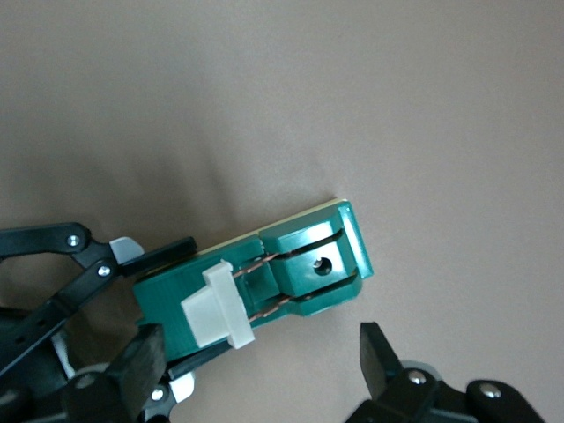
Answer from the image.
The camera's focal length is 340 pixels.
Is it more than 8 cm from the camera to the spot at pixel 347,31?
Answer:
Yes.
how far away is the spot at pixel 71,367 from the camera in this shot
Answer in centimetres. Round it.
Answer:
Approx. 15 cm.
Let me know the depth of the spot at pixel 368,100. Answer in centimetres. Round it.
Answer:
Approx. 21 cm.
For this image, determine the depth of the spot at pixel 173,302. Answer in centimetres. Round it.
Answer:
Approx. 17 cm.
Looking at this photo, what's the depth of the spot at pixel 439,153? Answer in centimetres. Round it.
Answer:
Approx. 21 cm.
